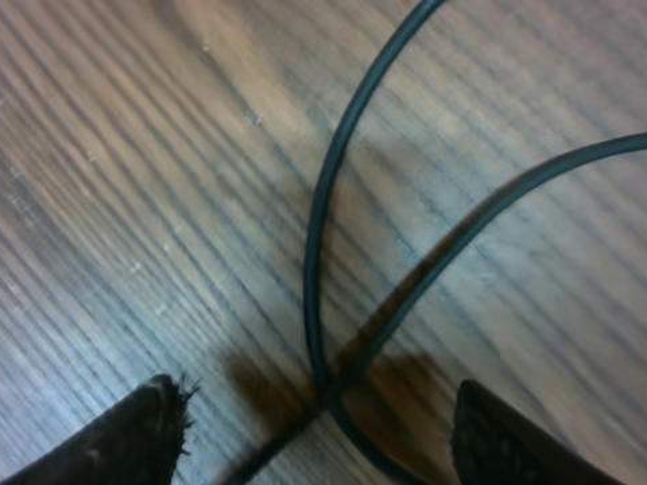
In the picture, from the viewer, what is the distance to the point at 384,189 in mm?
113

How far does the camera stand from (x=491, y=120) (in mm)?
112

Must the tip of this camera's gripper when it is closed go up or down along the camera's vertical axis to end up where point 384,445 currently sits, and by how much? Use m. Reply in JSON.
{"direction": "down", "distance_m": 0.019}

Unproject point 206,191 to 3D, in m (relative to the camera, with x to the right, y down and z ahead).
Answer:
(-0.031, -0.013, 0.115)

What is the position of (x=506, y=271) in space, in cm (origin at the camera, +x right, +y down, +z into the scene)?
(4.7, 0.7, 11.2)

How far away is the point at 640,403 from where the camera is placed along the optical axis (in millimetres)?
111

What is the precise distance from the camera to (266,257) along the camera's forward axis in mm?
115

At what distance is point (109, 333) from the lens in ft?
0.383

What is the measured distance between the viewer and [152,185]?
0.116 metres

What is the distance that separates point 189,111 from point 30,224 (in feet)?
0.174

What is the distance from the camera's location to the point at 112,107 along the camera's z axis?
0.381 ft

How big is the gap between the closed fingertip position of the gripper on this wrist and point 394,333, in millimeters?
28

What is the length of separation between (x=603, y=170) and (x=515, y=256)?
0.031 metres

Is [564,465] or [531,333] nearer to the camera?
[564,465]

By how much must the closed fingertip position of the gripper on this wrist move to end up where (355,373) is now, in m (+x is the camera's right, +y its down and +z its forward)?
(0.008, 0.000, 0.019)

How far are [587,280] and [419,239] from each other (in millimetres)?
44

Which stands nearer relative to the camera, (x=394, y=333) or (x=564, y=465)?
(x=564, y=465)

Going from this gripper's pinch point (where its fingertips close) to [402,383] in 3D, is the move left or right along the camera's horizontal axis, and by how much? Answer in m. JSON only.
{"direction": "right", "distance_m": 0.021}

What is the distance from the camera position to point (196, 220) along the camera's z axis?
115 millimetres

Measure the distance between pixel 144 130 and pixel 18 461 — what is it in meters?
0.097

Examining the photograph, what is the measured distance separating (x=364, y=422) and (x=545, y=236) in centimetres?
6.7

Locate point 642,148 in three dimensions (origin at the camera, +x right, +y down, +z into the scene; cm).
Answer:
(8.1, -2.4, 11.0)

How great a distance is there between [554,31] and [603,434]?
0.104 m

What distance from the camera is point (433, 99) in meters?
0.112

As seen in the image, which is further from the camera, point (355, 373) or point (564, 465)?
point (355, 373)
